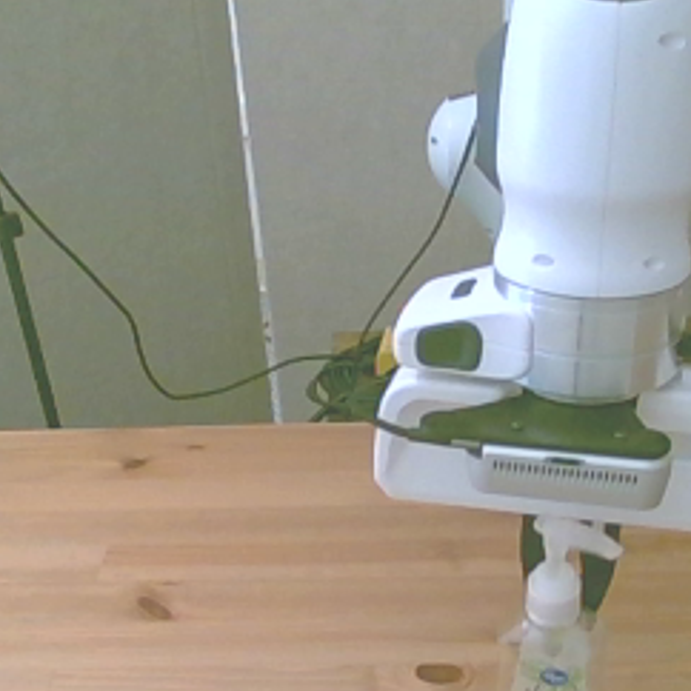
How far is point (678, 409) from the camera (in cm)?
50.9
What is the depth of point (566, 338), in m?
0.478
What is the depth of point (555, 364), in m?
0.486
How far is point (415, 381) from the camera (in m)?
0.525
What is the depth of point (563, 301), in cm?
47.0
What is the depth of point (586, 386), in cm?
48.7
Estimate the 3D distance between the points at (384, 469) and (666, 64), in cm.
22.9
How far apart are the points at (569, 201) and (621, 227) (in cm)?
2.4
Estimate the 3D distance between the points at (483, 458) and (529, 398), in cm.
4.3
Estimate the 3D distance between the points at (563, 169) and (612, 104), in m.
0.030
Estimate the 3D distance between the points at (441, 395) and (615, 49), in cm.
17.2
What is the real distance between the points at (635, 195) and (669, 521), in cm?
16.4
